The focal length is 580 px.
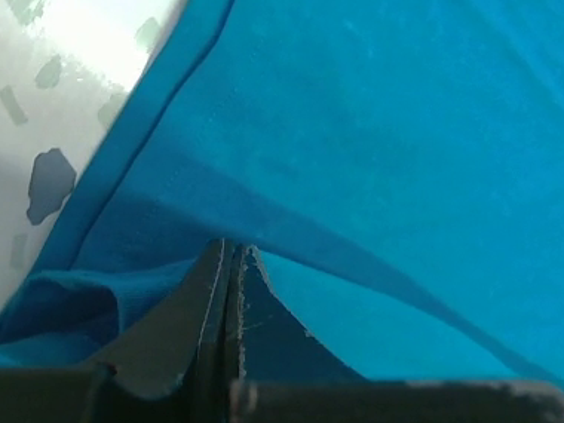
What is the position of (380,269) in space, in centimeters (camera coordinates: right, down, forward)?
(3.9, 2.2, 23.2)

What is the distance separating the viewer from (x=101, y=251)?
17.4cm

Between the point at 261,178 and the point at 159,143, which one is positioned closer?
the point at 159,143

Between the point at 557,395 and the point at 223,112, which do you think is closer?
the point at 557,395

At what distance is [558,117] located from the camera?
0.263 meters

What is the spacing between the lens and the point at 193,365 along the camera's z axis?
77mm

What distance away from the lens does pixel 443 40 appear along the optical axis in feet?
0.709

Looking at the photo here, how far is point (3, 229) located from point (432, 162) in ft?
0.512

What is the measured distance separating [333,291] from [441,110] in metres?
0.082

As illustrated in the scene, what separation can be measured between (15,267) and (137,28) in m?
0.076

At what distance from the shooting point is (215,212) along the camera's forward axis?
189mm

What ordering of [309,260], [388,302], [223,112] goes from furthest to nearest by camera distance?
[388,302]
[309,260]
[223,112]

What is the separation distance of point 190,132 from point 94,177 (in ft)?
0.103

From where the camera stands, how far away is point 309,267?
215 mm

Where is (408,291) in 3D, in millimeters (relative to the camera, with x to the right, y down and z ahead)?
(52, 33, 244)

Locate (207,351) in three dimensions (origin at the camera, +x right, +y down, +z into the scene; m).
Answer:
(-0.011, 0.020, 0.083)

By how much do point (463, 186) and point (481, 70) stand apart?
4.8cm

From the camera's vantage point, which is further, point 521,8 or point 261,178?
point 521,8

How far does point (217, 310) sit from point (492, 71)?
181 millimetres

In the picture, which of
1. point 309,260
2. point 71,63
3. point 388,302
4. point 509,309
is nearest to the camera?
point 71,63

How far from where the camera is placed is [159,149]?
0.172m

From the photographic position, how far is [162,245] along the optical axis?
0.184 meters

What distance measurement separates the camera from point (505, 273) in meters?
0.272
